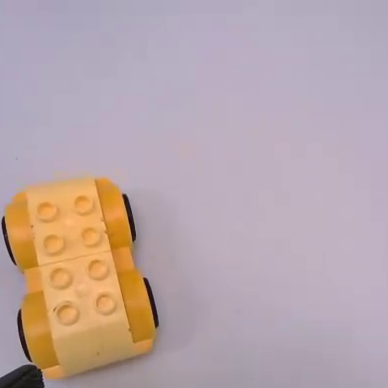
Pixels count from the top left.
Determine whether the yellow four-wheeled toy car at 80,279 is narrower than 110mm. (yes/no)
yes
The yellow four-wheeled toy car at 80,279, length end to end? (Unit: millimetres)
89mm
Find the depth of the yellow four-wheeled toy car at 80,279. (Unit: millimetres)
171mm
